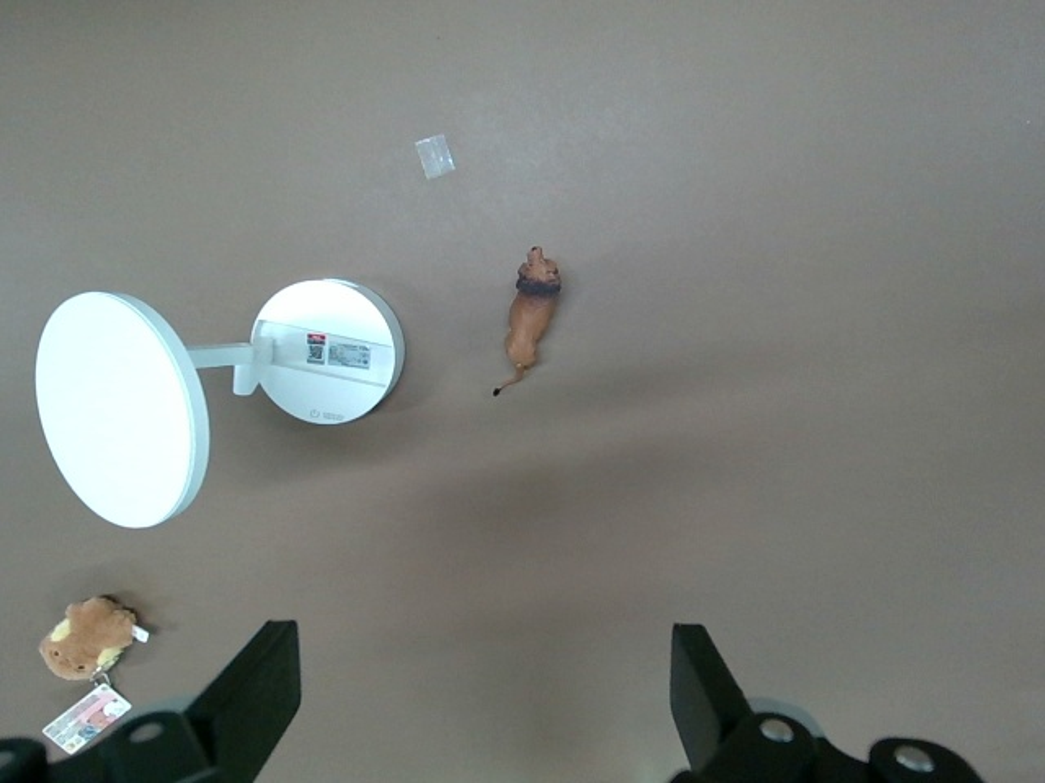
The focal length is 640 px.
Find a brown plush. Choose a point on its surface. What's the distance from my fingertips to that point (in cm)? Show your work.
Where the fingertips would meet: pixel (487, 637), depth ~ 16.4 cm
Brown plush: pixel (84, 637), depth ~ 56.2 cm
Forward = object depth - fingertip depth = 56.2 - 16.4 = 39.8 cm
Right of the fingertips ~ -38.7 cm
Down from the fingertips ~ 15.2 cm
Distance = sqrt(forward**2 + right**2 + down**2) = sqrt(39.8**2 + (-38.7)**2 + 15.2**2) = 57.6 cm
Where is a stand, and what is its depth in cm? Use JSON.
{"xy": [332, 376], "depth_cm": 51.0}
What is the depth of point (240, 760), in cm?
12.0
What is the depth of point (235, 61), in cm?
48.7
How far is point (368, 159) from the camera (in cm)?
50.3
